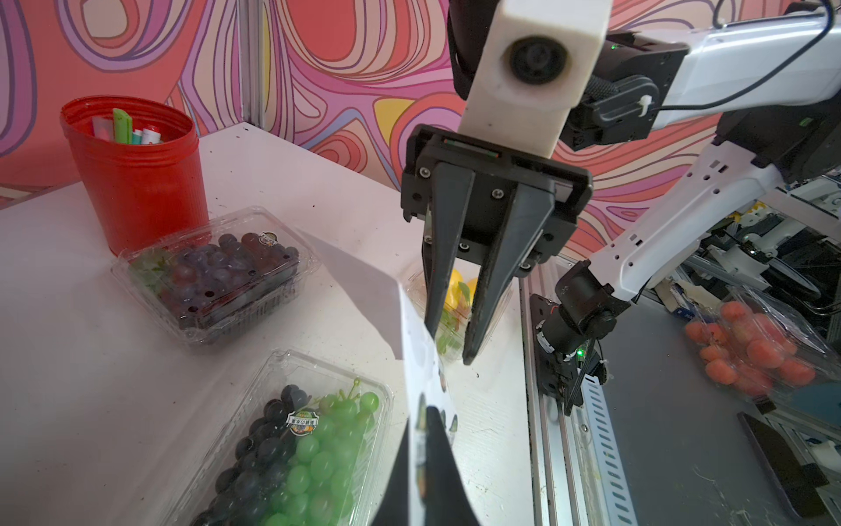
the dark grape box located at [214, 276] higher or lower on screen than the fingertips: higher
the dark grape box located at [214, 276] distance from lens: 0.311 m
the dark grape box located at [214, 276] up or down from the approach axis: down
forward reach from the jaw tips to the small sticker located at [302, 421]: 0.103 m
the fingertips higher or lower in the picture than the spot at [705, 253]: lower
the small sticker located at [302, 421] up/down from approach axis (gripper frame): 0.141 m down
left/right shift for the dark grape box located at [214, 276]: 0.220 m to the left
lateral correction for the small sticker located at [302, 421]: left
